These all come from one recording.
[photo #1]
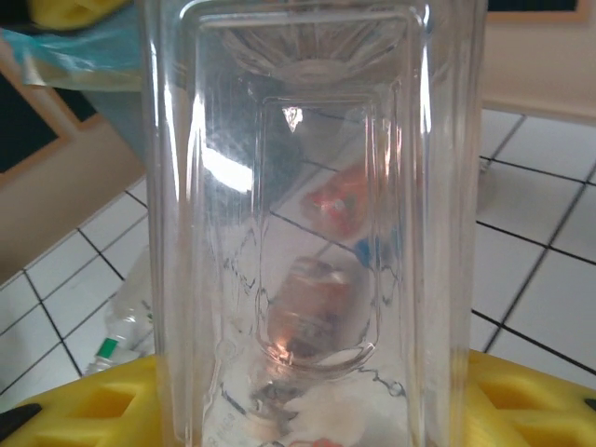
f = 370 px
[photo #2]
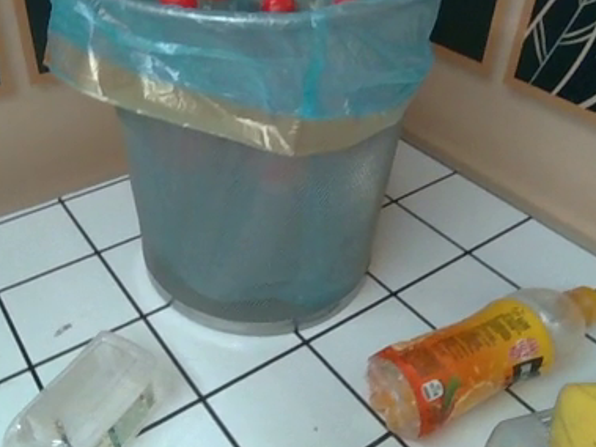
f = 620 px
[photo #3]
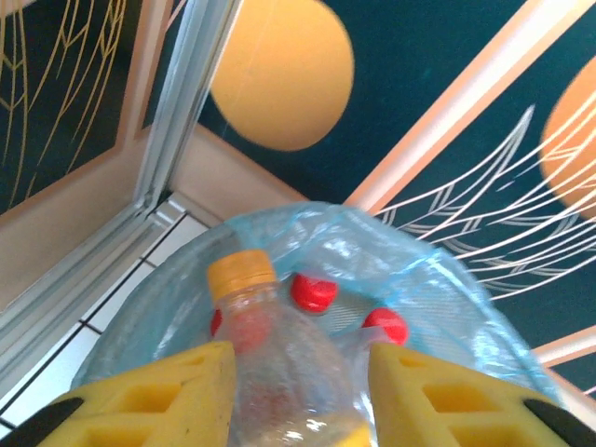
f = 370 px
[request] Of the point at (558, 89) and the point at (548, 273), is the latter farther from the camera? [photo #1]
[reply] no
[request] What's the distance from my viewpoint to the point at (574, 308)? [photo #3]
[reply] I'd estimate 18.1 inches.
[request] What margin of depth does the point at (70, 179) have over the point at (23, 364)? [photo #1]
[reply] 8.1 inches.
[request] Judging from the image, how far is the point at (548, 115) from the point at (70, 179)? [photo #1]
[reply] They're about 30.2 inches apart.
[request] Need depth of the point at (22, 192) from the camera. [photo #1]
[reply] Maybe 24.2 inches.
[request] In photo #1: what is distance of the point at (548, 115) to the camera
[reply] Roughly 18.9 inches.
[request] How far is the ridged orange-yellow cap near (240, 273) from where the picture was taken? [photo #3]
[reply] The ridged orange-yellow cap near (240, 273) sits about 5.9 inches away.
